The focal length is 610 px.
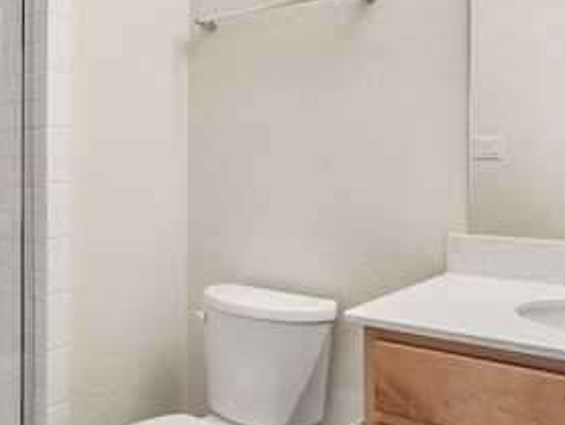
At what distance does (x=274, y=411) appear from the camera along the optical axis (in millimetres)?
1642

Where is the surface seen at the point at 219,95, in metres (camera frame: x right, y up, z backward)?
(-0.21, 0.39, -2.01)

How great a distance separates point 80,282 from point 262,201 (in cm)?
60

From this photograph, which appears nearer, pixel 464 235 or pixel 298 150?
pixel 464 235

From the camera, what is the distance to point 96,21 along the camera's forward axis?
179cm

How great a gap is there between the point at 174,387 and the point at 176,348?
0.13 m

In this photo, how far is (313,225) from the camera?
1.81 metres

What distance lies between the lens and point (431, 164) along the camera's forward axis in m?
1.60

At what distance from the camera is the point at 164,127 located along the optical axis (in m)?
2.03

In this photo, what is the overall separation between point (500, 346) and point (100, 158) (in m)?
1.27

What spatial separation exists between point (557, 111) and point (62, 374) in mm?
1465

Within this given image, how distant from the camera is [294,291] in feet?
6.09

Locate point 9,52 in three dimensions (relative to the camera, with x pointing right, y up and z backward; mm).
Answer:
(-789, 462, -1708)

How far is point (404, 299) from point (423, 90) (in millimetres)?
599

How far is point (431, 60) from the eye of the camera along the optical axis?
1.59 m

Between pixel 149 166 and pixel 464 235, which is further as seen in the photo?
pixel 149 166

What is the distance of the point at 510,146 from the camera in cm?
149

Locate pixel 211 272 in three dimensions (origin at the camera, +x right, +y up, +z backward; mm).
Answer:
(-246, -202, -2062)

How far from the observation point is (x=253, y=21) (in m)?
1.91

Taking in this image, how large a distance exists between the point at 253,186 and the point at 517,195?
0.79 m
